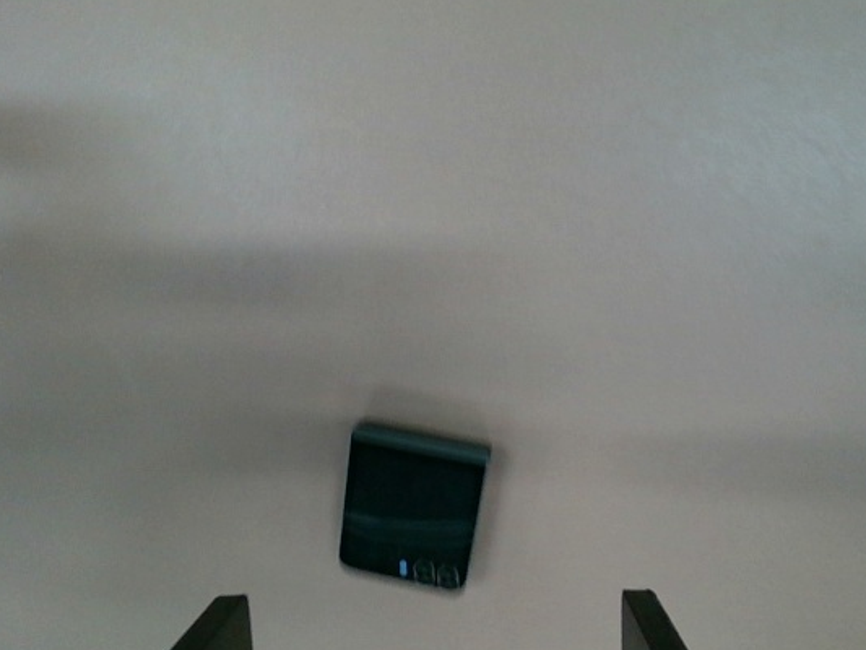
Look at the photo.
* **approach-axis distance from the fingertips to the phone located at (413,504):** 6 inches
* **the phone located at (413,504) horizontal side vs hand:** left
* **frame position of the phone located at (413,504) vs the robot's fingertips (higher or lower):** higher
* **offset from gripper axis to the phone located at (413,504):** 1 inch to the left and 1 inch down
